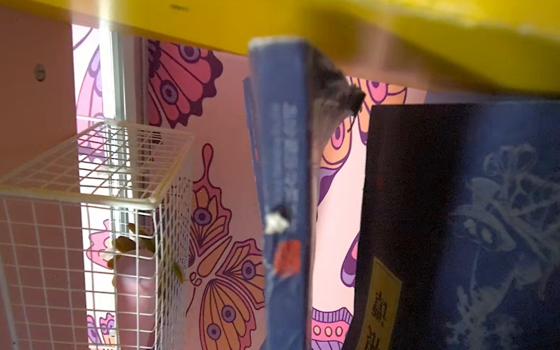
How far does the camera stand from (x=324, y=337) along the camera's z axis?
41.2 cm

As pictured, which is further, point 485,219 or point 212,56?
point 212,56

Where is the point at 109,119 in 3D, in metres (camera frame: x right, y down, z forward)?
(-0.152, -0.045, 0.299)

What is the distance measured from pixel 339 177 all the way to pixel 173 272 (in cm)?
18.9

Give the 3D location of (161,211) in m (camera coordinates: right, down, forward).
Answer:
(-0.069, 0.021, 0.190)

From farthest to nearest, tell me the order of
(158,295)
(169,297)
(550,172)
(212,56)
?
(212,56), (169,297), (158,295), (550,172)

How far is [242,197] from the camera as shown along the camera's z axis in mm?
363

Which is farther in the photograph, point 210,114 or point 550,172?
point 210,114

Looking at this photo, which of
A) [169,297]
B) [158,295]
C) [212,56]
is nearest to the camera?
[158,295]

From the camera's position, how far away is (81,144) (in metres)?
0.26

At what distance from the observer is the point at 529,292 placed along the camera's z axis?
0.298 feet

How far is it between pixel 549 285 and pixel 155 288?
18.7 cm

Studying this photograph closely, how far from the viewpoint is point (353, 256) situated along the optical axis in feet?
1.23

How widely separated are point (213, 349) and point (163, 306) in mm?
259

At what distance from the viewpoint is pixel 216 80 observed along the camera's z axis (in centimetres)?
33.0

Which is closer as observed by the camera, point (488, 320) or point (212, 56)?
point (488, 320)

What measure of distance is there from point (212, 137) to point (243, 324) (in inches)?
9.18

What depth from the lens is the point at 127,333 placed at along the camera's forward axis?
0.20 meters

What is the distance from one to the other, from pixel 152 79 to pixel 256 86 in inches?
12.35

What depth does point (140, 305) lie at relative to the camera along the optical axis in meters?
0.19

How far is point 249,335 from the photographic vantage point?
42.0 cm

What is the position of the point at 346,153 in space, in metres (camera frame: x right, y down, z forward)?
(0.070, -0.019, 0.341)

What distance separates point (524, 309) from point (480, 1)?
0.285ft
